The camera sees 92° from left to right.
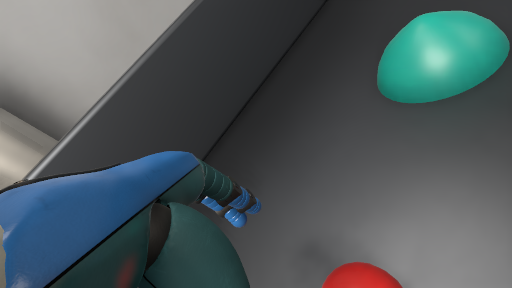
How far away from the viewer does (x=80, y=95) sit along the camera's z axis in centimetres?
82.4

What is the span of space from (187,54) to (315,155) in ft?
0.935

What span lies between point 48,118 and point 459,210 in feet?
3.347

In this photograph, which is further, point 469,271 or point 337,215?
point 337,215

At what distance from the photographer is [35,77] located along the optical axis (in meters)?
0.756

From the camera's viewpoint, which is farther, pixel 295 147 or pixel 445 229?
pixel 295 147

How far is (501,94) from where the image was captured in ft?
0.696

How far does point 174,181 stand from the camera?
99 millimetres

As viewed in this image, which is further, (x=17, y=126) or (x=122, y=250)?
(x=17, y=126)

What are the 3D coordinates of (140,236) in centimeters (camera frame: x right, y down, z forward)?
(-3.1, 2.5, 6.7)

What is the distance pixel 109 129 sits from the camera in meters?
0.384

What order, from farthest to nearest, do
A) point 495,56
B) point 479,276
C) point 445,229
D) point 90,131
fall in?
point 90,131
point 495,56
point 445,229
point 479,276

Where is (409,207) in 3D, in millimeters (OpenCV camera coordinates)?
(126, 52, 203)

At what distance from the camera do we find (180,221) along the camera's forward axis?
80mm

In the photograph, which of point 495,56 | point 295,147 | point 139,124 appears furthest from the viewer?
point 139,124

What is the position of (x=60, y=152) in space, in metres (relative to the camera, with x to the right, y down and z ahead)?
(-0.280, 0.012, 0.355)

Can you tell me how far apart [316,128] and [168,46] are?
0.278m

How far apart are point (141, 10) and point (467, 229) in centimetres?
104.6

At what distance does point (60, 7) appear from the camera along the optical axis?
2.498 feet

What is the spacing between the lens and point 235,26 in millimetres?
470

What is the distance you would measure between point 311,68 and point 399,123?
22.4 centimetres

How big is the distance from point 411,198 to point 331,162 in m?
0.091

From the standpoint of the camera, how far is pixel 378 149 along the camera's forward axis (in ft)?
0.836
